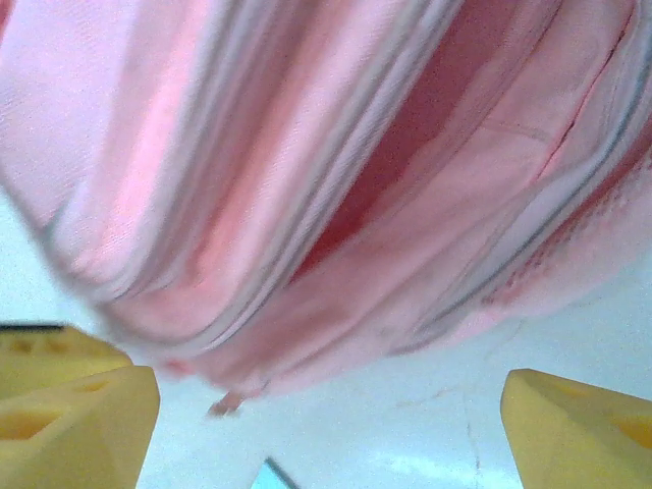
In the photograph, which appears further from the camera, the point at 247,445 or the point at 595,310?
the point at 247,445

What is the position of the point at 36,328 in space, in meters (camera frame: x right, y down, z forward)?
(-0.123, 0.036, 0.169)

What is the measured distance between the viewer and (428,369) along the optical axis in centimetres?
19.7

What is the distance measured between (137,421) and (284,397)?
17.3 cm

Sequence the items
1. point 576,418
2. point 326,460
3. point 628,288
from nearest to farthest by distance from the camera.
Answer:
point 576,418 < point 628,288 < point 326,460

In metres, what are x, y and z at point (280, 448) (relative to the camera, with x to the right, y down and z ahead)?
(-0.027, 0.129, 0.251)

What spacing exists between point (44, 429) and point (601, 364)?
0.597 ft

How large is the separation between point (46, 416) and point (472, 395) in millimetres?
169

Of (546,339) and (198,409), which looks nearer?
(546,339)

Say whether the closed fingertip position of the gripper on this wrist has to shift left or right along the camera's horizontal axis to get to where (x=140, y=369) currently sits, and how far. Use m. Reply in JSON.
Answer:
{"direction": "left", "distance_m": 0.042}

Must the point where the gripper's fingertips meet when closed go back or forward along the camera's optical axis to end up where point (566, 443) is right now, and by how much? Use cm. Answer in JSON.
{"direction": "back", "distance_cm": 2.3}

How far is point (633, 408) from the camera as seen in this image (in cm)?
7.2

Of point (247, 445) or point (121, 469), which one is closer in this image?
point (121, 469)

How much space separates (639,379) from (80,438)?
0.18 meters

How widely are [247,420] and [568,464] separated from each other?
23.2 cm

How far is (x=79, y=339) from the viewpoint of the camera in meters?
0.17

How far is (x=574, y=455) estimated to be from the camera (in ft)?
0.23

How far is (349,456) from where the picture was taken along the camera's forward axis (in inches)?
8.78

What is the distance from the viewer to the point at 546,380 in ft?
0.27

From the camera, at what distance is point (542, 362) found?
6.64 inches

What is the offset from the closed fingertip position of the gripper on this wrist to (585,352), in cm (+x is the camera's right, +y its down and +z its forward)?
(10.4, 1.0, 6.6)

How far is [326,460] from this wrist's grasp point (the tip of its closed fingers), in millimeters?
166

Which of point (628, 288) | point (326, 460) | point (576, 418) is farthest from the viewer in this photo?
point (326, 460)

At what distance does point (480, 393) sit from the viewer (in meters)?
0.18

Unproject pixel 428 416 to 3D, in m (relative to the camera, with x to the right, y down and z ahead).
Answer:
(0.052, 0.085, 0.197)

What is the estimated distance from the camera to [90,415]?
0.229 ft
